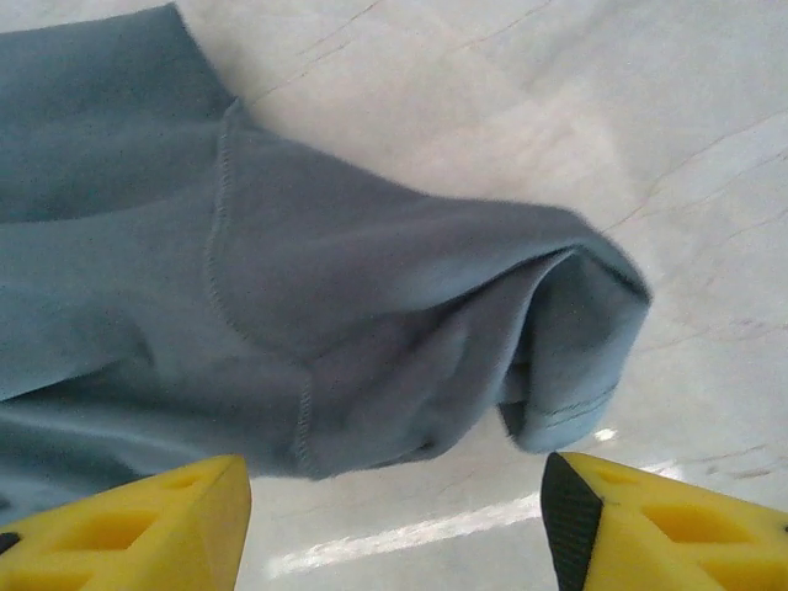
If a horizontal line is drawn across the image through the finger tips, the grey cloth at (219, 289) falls above it.
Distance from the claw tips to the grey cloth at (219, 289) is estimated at 11.3 centimetres.
